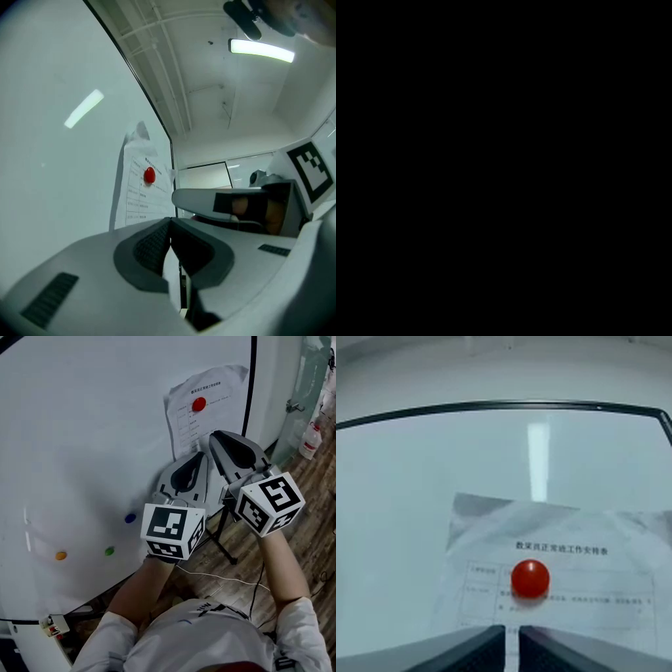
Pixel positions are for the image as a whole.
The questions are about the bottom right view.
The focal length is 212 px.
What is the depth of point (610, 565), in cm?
15.8
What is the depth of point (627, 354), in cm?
116.9
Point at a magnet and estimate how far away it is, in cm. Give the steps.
Location: (529, 579)
Edge pixels: (529, 559), (529, 600)
Size in pixels = 600 - 559 = 41 px
Real size ≈ 3.0 cm
Distance = focal length * real size / size in pixels = 212 * 3.0 / 41 = 15.5 cm
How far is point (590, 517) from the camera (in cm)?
17.9
